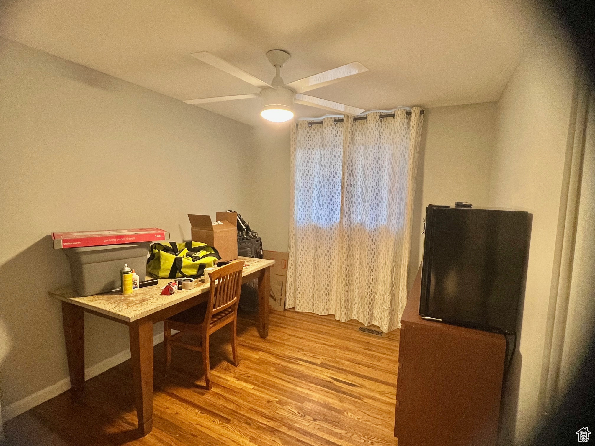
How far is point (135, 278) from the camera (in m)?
1.886
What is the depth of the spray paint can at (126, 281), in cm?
179.7
